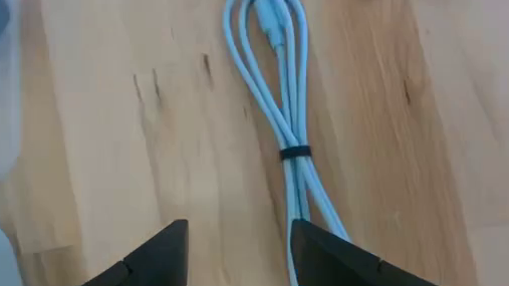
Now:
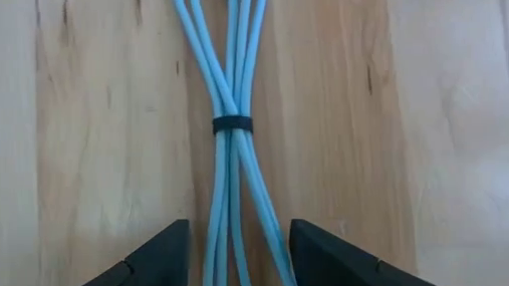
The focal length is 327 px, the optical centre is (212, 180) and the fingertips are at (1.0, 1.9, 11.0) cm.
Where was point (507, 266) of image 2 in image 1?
out of view
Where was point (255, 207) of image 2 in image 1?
[322, 213]
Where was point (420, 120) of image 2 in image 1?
[458, 118]
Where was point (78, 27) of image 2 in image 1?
[168, 96]
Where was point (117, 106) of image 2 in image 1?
[205, 150]
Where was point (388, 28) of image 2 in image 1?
[419, 45]
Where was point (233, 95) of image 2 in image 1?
[292, 130]
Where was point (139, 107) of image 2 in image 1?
[221, 148]
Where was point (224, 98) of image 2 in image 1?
[285, 134]
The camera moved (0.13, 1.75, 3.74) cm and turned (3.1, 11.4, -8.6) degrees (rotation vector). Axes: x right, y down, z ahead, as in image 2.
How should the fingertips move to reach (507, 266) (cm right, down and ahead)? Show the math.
Same point in image 1: out of view, so can't triangulate
Depth ~ 11.4 cm
Right of the camera ~ 10.5 cm
Down from the camera ~ 3.0 cm
From the fingertips = (right, down, depth) - fingertips = (10.5, 3.0, 11.4) - (1.0, 1.9, 11.0) = (9.5, 1.1, 0.4) cm
Between the fingers? no
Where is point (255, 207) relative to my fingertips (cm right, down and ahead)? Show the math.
Same point in image 1: (322, 213)
Lens distortion: small
Without the rotation = (322, 213) rotated by (-3.1, -11.4, 8.6) degrees = (247, 240)
Disparity in y = 240 - 207 = 33 px
Pixels from centre = 240 - 180 = 60 px
Depth = (focal length * move down - pixels from centre * move ahead) / disparity = (327 * 1.75 - 60 * 3.74) / 33 = (572.25 - 224.4) / 33 = 347.85 / 33 = 10.5 cm
Right of the camera = (x - centre x) * depth / focal length = (255 - 212) * 10.5 / 327 = 1.4 cm
Down from the camera = (y - centre y) * depth / focal length = (207 - 180) * 10.5 / 327 = 0.9 cm
From the fingertips = (right, down, depth) - fingertips = (1.4, 0.9, 10.5) - (1.0, 1.9, 11.0) = (0.4, -1.0, -0.5) cm
Between the fingers? maybe
